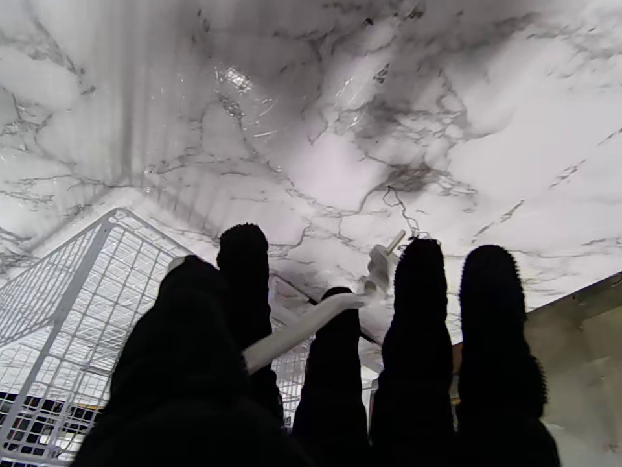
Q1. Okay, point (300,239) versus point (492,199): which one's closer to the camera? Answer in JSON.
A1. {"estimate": "point (492,199)"}

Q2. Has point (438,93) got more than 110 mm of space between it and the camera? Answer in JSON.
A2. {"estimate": true}

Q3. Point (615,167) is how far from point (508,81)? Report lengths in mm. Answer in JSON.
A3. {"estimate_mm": 100}

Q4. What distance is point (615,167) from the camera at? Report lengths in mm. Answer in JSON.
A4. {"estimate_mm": 206}

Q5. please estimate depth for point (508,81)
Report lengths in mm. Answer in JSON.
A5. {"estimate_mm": 172}

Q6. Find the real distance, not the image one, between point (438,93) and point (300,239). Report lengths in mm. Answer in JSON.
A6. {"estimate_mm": 145}

